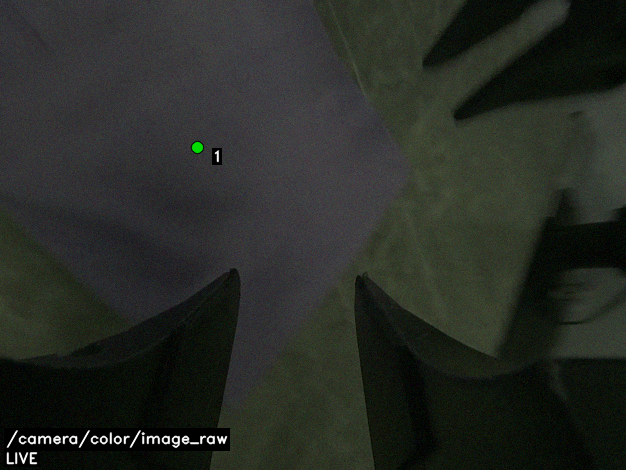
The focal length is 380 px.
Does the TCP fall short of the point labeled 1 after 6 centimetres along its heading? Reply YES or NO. YES
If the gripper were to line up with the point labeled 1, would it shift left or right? Left
